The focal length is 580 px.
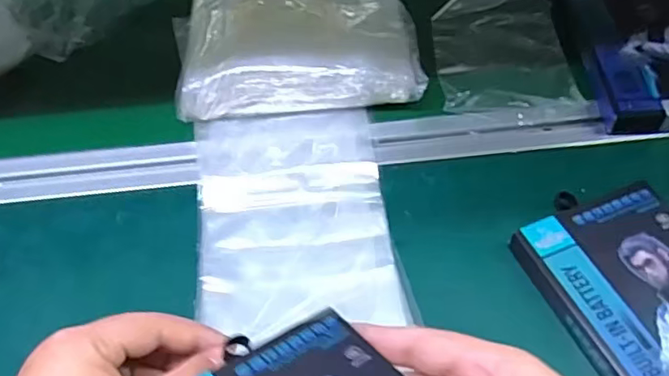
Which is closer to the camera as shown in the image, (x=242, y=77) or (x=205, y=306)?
(x=205, y=306)

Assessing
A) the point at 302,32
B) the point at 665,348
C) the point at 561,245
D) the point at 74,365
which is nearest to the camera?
the point at 74,365

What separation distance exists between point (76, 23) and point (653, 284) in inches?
18.77

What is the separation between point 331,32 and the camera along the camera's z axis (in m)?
0.440

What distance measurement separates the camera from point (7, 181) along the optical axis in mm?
417

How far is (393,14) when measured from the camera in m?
0.451

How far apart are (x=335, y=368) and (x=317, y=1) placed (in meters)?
0.308

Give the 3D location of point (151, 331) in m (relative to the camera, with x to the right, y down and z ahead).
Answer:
(-0.084, 0.066, 0.261)

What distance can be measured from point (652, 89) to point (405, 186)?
0.619 feet

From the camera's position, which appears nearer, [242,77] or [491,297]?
[491,297]

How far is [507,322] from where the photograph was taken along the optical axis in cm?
33.6

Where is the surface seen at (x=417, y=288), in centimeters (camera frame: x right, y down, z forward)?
(4.9, 6.0, 34.7)

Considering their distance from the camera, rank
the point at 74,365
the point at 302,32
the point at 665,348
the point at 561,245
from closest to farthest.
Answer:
the point at 74,365, the point at 665,348, the point at 561,245, the point at 302,32

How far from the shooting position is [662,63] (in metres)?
0.426

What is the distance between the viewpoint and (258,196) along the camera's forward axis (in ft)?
1.252

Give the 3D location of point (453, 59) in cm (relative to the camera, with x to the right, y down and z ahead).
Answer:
(9.6, -10.3, 47.3)

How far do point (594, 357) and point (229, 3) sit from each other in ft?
1.140

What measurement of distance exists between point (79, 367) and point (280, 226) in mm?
162

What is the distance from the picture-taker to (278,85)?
0.409 meters

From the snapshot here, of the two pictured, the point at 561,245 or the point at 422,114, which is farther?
the point at 422,114

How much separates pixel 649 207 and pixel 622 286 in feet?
0.205

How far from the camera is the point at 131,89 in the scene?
0.591m

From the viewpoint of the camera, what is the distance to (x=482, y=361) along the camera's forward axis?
240mm
